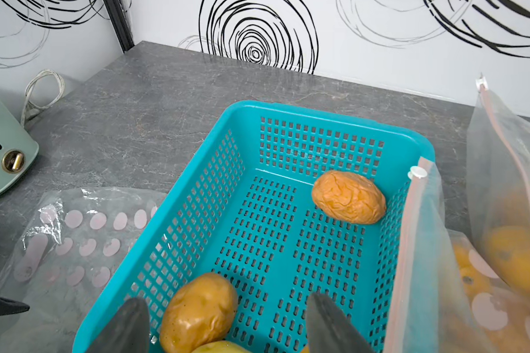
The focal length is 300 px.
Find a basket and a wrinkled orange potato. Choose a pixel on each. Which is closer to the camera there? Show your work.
Basket: at (240, 223), depth ~ 41.8 cm
Wrinkled orange potato: at (198, 317), depth ~ 29.4 cm
Depths: 29.4 < 41.8
Closer: wrinkled orange potato
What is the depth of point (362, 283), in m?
0.344
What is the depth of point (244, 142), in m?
0.451
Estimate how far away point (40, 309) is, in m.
0.375
